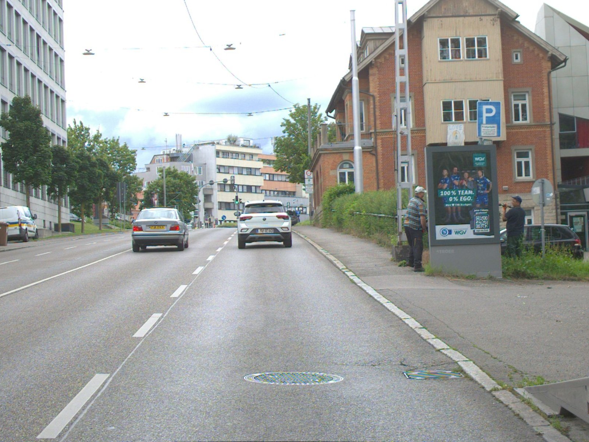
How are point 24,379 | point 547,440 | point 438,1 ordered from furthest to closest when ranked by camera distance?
point 438,1 → point 24,379 → point 547,440

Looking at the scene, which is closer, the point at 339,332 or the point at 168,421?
the point at 168,421

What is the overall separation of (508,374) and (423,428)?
2.77m

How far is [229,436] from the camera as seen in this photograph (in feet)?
27.0

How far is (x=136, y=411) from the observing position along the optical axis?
9240mm

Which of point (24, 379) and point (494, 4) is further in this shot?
point (494, 4)

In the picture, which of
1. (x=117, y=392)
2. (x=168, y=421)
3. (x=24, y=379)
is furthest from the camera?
(x=24, y=379)

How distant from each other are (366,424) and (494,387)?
196 cm

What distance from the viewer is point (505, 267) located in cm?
2484

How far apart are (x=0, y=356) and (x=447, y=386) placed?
182 inches

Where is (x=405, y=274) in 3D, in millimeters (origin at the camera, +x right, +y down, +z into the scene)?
(2200, 1065, 25125)

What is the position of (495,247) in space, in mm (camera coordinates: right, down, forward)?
(3941, 513, 24862)

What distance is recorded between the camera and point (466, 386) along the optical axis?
1058 centimetres

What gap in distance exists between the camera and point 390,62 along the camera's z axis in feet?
239

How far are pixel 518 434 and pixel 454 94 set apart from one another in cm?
6412

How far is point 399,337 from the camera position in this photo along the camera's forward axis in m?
14.3

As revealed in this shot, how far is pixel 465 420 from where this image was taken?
29.5 feet

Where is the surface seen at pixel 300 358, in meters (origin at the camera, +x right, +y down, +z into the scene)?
(0.06, 1.34, 12.38)

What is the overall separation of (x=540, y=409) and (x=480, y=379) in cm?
158

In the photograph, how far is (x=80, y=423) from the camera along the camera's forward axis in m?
8.73

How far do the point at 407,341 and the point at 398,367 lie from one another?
2.01 m

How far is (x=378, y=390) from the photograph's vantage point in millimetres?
10373

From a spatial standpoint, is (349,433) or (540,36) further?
(540,36)
